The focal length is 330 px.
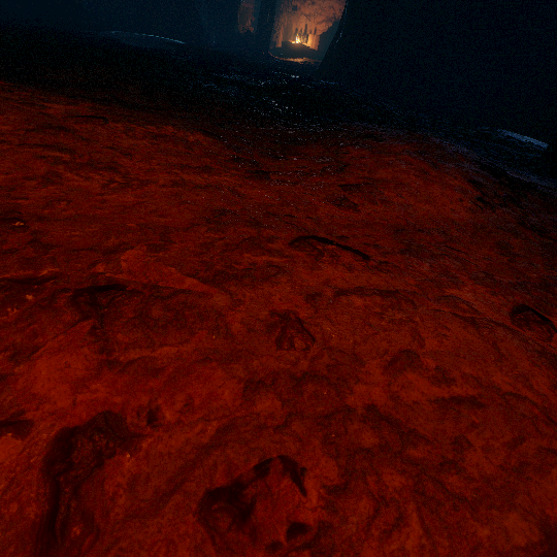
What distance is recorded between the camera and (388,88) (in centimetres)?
654

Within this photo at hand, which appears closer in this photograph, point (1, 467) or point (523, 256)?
point (1, 467)

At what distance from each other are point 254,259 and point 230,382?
466 mm

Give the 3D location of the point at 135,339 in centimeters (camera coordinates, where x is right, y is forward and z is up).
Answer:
(-32, 73, -14)

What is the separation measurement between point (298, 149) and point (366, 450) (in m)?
2.15

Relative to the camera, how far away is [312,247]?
4.11ft

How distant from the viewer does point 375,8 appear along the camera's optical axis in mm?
6321

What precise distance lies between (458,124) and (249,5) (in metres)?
16.2

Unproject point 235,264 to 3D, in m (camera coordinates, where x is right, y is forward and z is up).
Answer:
(-0.14, 1.03, 0.05)

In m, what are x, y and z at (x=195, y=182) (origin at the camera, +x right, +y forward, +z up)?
(-0.39, 1.50, 0.45)

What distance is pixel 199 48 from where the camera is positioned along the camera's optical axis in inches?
293

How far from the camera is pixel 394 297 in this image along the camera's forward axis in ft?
3.41

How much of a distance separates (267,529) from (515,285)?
131cm

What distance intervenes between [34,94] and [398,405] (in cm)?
232

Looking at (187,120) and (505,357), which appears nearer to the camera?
(505,357)

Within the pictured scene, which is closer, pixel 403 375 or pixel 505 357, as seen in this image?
pixel 403 375

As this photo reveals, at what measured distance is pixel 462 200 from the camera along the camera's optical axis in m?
1.90

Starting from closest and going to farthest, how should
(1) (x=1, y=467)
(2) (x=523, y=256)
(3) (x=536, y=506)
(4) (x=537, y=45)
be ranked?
(1) (x=1, y=467)
(3) (x=536, y=506)
(2) (x=523, y=256)
(4) (x=537, y=45)

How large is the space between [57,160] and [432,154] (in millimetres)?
2484

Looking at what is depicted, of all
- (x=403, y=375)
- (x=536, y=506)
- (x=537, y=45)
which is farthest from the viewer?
(x=537, y=45)

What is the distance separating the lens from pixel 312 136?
2.79 meters

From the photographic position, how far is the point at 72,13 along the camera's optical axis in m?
7.17

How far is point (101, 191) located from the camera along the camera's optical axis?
1236 millimetres
